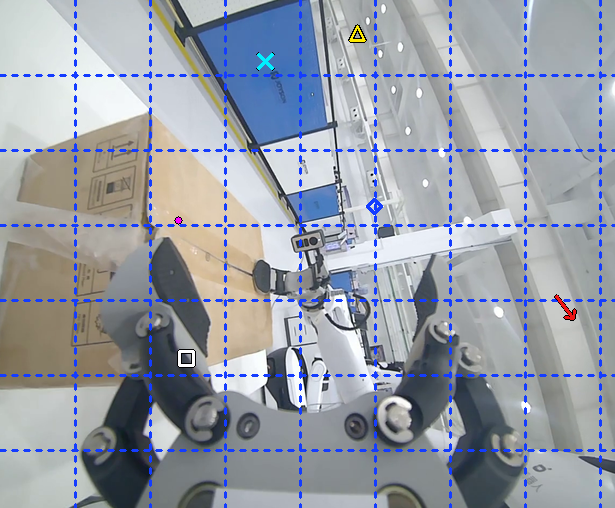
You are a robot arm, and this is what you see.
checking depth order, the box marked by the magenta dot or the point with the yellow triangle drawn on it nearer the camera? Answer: The box marked by the magenta dot
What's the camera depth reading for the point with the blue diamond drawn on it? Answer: 20.9 ft
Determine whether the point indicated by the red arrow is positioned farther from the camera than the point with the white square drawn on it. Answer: Yes
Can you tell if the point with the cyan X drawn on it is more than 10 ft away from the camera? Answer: No
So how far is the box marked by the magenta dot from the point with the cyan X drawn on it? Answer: 8.5 ft
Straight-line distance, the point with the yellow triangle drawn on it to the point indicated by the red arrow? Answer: 26.4 ft
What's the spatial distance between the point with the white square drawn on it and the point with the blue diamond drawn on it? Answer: 21.7 ft
